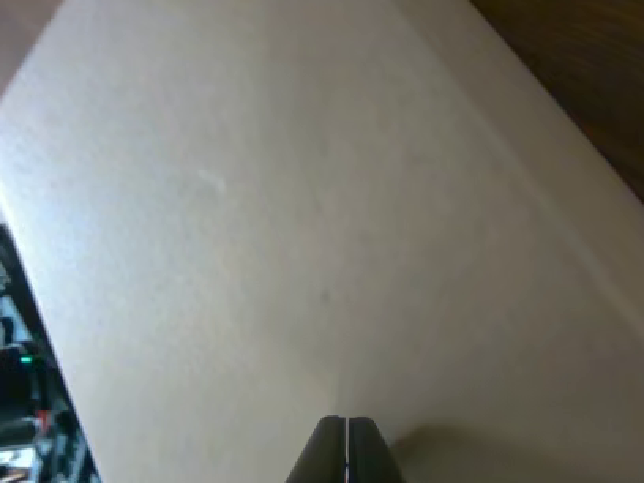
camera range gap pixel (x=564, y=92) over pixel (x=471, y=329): 3 inches
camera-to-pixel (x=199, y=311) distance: 5 inches
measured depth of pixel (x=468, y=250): 3 inches
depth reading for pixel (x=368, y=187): 4 inches
